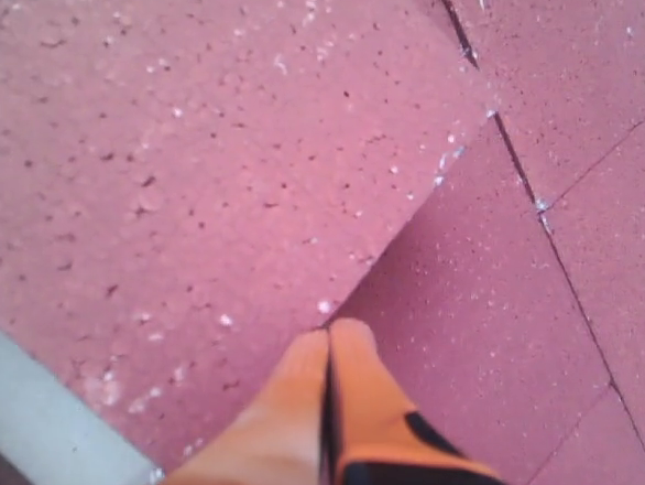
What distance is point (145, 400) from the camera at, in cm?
~11.0 cm.
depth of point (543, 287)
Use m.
~0.259 m.
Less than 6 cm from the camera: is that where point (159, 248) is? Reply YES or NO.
NO.
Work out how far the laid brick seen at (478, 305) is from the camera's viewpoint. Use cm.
~24.5 cm.
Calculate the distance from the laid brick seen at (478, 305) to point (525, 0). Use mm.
~136 mm.
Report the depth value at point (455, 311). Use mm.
~240 mm.
